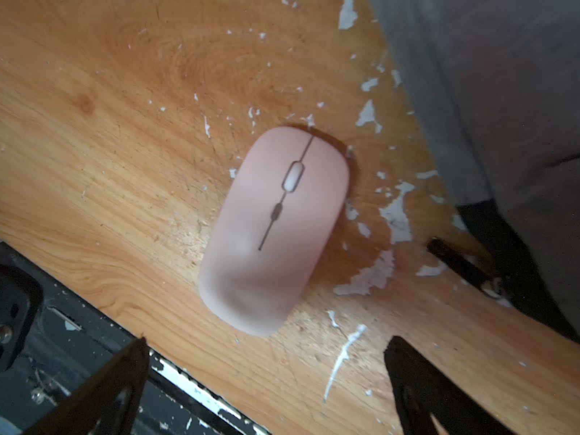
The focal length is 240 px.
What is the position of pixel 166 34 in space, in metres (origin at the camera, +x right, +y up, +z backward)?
(-0.077, 0.105, -0.144)

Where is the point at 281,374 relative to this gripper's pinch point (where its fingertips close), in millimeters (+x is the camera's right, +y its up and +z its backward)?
(2, -41, -56)

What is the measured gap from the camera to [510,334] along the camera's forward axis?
0.140 metres

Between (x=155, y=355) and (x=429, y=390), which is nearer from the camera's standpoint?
(x=429, y=390)

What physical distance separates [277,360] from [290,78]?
0.157 m

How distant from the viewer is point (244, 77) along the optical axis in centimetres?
14.1

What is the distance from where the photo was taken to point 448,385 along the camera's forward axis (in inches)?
2.94

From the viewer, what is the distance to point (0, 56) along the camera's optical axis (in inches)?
6.05

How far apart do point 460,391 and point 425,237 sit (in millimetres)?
79

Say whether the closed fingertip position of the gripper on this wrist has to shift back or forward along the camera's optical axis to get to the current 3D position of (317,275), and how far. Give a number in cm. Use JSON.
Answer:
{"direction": "forward", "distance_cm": 5.0}

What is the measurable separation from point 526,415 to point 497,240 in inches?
3.98

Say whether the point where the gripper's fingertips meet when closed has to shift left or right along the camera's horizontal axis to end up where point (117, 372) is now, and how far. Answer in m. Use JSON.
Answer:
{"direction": "left", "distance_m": 0.047}

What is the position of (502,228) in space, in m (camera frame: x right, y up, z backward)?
(0.088, -0.004, -0.109)

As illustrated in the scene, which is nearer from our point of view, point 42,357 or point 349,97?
point 349,97

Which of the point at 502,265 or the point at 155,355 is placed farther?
the point at 155,355

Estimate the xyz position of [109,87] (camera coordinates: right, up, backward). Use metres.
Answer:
(-0.118, 0.079, -0.149)

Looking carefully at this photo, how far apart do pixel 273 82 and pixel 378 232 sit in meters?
0.100

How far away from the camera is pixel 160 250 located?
0.153 m

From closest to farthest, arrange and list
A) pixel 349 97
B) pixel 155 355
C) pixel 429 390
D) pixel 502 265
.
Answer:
pixel 429 390, pixel 502 265, pixel 349 97, pixel 155 355

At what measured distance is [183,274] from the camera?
0.501ft

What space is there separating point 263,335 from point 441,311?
0.098 metres

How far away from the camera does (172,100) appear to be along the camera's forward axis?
146 millimetres

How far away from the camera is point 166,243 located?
0.500ft

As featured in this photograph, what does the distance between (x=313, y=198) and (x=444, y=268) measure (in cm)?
8.1

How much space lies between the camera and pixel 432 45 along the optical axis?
103 mm

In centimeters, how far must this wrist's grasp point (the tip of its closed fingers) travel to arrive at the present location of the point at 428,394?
5.2

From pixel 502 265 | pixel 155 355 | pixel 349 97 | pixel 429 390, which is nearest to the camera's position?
pixel 429 390
